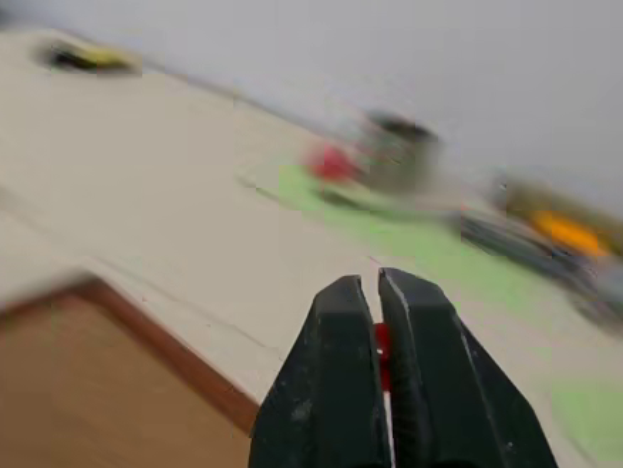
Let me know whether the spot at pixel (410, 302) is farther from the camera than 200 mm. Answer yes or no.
no
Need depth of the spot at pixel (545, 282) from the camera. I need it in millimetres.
544 mm
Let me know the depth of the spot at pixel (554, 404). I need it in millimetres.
384 mm
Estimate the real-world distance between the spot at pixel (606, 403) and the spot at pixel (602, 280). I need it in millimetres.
164 mm
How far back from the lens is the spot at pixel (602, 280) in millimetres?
529 mm
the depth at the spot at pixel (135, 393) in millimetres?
300 mm
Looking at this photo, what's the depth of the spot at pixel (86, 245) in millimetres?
422 mm
